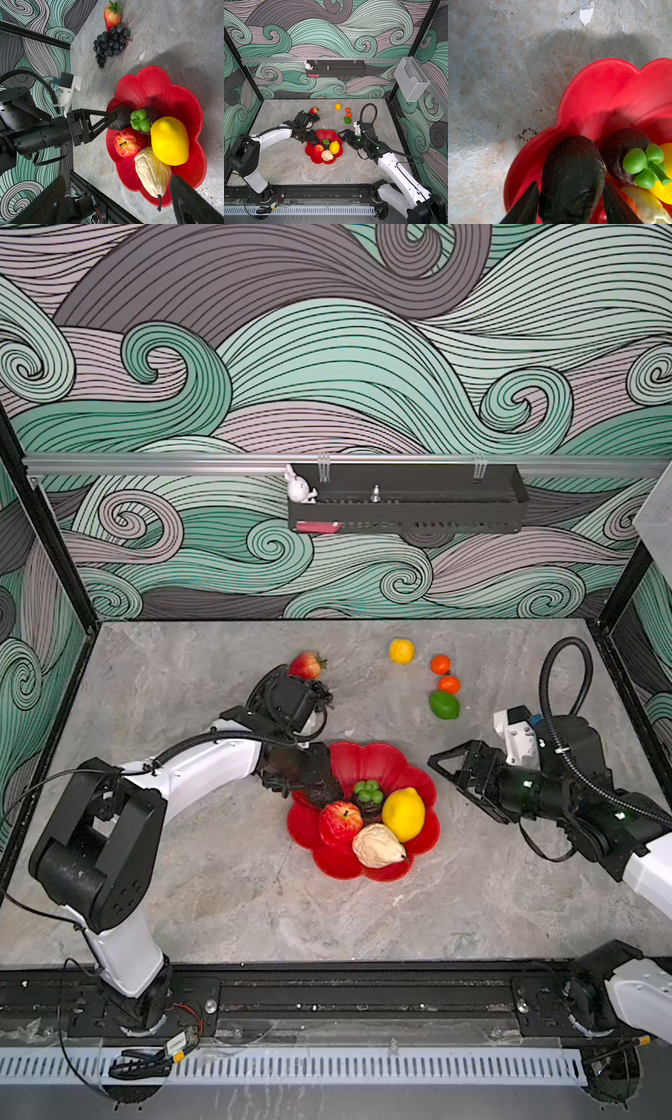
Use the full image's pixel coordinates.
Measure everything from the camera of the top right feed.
1. Need the vertical delta between the gripper's pointing axis and the dark avocado at pixel [572, 174] in gripper coordinates.
up 0.4 inches
2. hmm, the green cap at pixel [634, 161]... left of my hand or right?
A. right
B. left
A.
3. How far forward is the green cap at pixel [634, 161], measured from the fingertips along where the gripper points?
A. 0.5 inches
B. 0.2 inches
C. 1.1 inches
C.
